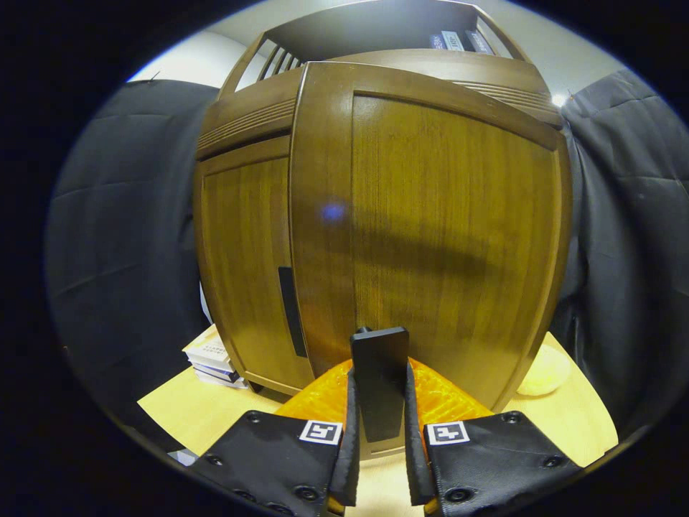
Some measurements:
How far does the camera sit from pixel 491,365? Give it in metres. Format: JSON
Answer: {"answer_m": 0.220}
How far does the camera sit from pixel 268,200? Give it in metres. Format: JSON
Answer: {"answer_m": 0.278}
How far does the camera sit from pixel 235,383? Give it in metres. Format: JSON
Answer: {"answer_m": 0.480}
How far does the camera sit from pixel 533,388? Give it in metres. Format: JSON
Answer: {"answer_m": 0.300}
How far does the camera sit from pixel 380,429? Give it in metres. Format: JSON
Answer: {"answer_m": 0.113}
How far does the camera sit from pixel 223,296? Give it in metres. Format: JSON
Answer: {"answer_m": 0.366}
